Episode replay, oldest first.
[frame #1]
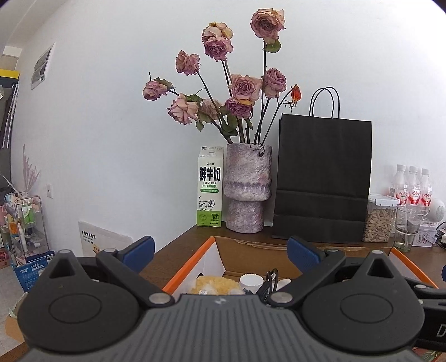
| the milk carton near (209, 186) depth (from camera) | 595 mm. |
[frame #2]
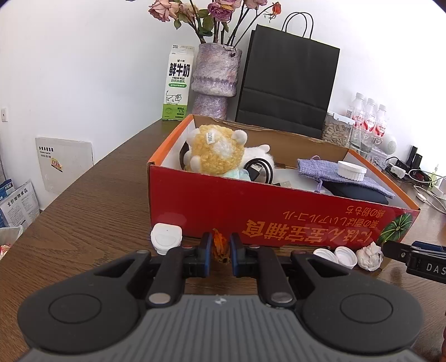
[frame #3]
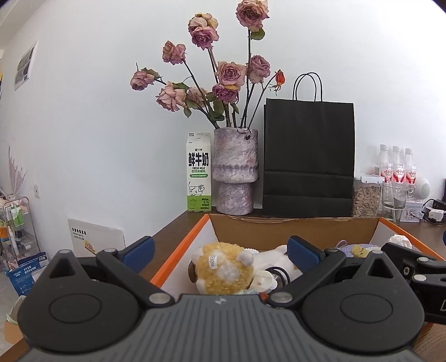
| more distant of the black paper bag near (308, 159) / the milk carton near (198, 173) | The milk carton. |
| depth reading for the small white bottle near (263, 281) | 201 mm. |
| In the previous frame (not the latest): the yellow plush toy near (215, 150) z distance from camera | 196 mm. |
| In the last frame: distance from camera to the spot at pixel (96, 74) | 740 mm. |
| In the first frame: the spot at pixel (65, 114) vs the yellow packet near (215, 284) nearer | The yellow packet near (215, 284). |
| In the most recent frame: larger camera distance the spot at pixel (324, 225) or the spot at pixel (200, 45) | The spot at pixel (200, 45). |
